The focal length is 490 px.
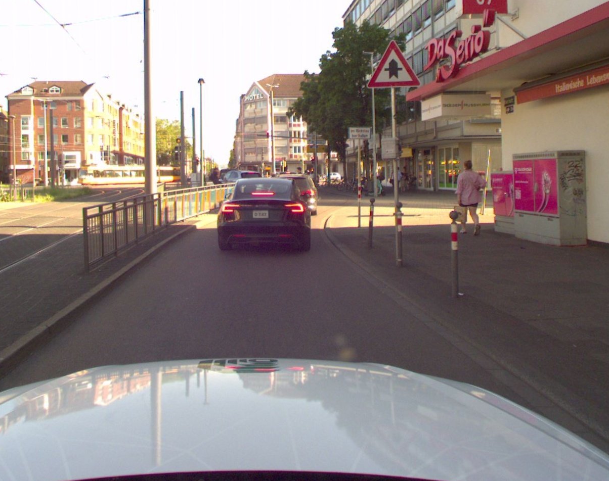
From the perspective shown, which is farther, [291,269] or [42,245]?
[42,245]

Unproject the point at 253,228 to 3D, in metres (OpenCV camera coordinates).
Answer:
(-1.00, -0.23, 9.09)

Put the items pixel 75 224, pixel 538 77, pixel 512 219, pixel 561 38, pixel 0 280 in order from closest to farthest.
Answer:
1. pixel 0 280
2. pixel 561 38
3. pixel 538 77
4. pixel 512 219
5. pixel 75 224

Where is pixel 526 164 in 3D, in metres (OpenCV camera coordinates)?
(4.31, -1.55, 10.45)

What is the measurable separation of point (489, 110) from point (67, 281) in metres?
10.3

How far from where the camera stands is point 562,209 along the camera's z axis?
382 inches

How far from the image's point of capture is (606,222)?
9376mm

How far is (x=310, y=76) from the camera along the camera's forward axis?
46389 mm

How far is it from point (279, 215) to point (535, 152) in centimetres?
513

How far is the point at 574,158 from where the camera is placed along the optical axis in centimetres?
964

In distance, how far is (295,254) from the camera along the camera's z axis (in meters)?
9.40

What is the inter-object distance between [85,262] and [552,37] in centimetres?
783

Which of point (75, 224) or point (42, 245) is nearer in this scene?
point (42, 245)

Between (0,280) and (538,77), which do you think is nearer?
(0,280)

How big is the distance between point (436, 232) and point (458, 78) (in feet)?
11.5

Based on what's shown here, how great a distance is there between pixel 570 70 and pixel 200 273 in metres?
7.28

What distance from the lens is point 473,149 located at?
30096mm

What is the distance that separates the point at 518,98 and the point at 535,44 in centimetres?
290

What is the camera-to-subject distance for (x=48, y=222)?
14188 millimetres

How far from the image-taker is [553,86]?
965 centimetres

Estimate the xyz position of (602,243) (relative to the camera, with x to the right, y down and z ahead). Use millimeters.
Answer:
(5035, -19, 9469)

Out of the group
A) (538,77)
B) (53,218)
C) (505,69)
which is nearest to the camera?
(505,69)

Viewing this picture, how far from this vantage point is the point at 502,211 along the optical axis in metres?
11.9
